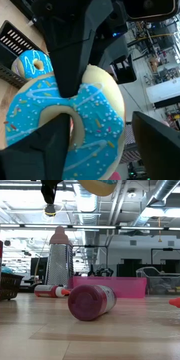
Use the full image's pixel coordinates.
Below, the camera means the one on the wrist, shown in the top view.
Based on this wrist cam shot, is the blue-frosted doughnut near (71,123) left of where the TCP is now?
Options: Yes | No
Yes
